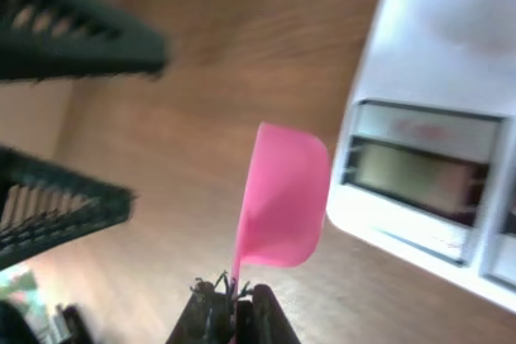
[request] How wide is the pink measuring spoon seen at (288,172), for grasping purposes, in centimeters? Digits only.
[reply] 2.3
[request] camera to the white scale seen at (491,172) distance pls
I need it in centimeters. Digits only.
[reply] 14.5
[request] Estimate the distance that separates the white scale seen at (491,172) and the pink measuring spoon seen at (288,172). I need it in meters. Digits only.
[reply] 0.079
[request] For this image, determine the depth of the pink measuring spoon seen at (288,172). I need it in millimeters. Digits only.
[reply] 119
